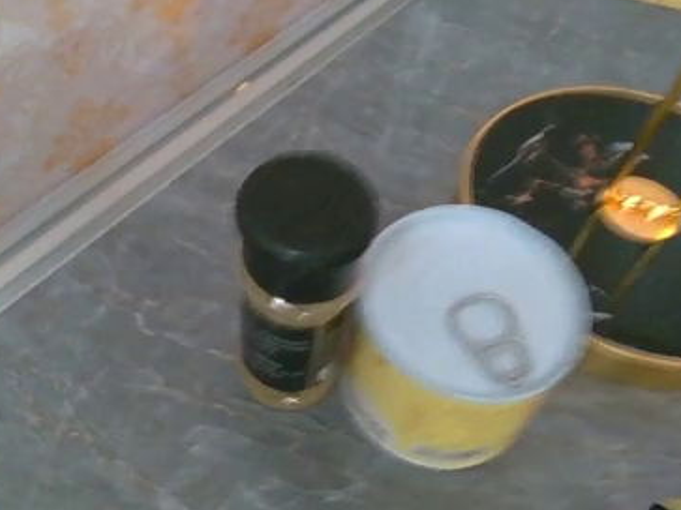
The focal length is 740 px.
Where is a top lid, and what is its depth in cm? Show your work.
Location: (304, 205)
Edge pixels: (268, 291), (333, 157)
Size in the image = √((333 - 268)² + (291 - 157)²) = 149 px
Actual size ≈ 4.3 cm
Depth = focal length · actual size / size in the image = 740 · 4.3 / 149 = 21.4 cm
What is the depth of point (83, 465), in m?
0.269
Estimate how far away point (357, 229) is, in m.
0.207
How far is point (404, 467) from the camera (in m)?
0.271
